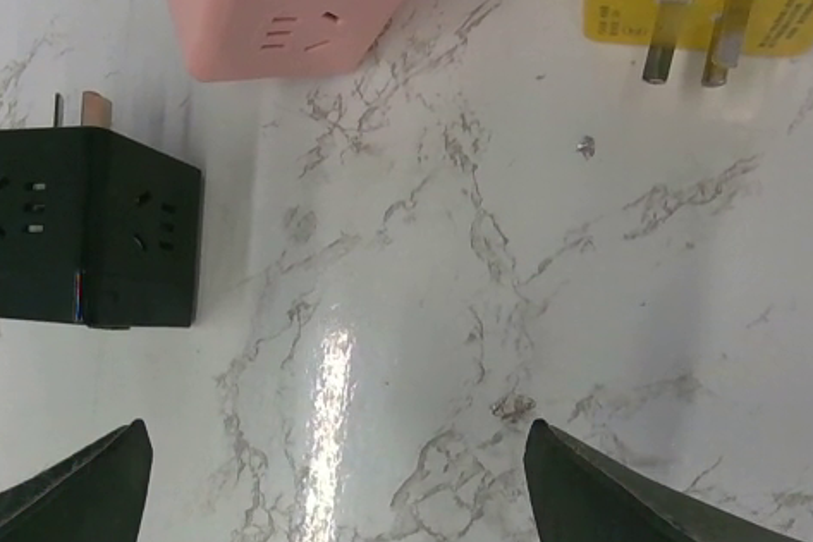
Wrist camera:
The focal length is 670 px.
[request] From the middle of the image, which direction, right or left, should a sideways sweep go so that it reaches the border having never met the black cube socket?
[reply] right
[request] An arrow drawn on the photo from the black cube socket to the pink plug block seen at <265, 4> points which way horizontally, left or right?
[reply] right
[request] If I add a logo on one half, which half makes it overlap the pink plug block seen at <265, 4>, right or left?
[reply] left
